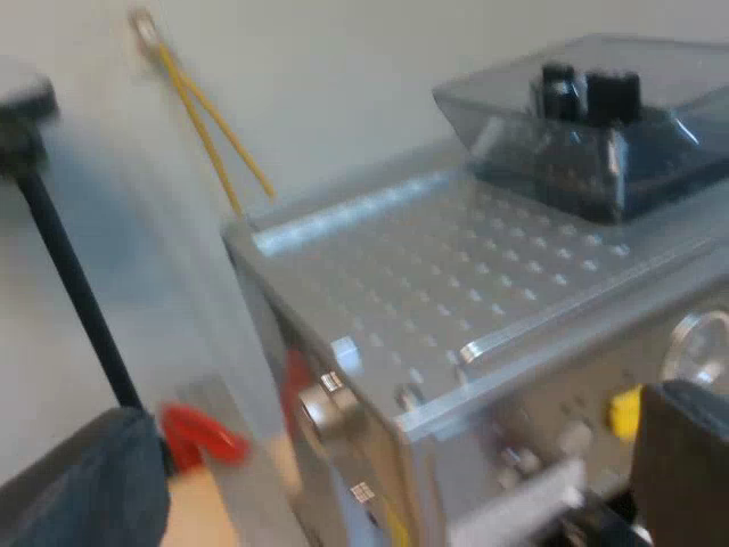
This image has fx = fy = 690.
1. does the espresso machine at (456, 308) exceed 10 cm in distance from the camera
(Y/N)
Y.
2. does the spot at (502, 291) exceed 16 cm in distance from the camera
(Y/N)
Y.
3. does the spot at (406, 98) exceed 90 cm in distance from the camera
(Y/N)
Y.
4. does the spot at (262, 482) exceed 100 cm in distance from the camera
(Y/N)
N.
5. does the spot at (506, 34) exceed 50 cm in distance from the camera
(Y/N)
Y.
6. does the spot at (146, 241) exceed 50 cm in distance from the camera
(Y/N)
Y.
